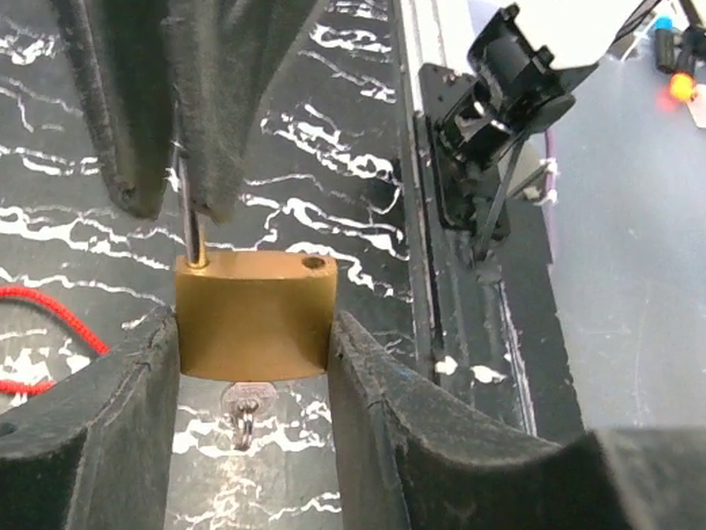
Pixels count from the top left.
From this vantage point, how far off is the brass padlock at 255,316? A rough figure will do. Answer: 0.13 m.
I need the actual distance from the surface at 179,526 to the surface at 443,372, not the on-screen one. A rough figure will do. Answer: 0.23 m.
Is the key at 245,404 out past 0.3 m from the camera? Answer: No.
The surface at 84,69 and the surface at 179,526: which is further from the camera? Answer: The surface at 179,526.
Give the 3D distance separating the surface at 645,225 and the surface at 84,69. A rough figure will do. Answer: 0.66 m.
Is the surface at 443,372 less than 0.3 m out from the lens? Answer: No.
